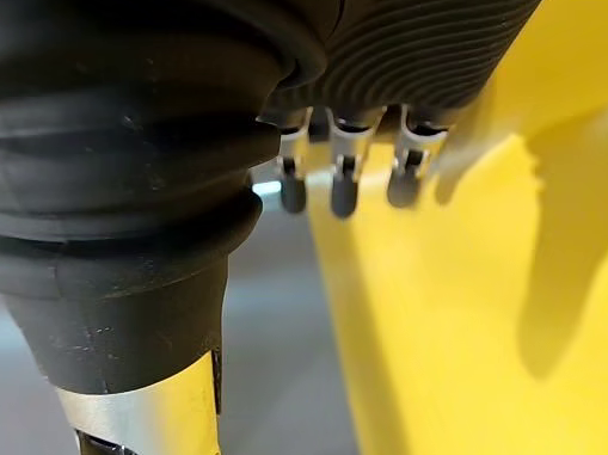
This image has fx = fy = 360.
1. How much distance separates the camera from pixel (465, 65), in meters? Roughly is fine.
0.08 meters.
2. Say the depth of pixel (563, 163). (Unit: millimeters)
143 millimeters.
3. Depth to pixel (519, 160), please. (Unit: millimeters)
149 millimeters.
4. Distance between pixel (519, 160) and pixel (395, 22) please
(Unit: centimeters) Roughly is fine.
11 centimeters.
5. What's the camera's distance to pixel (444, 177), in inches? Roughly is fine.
6 inches.
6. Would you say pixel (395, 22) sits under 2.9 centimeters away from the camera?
No.
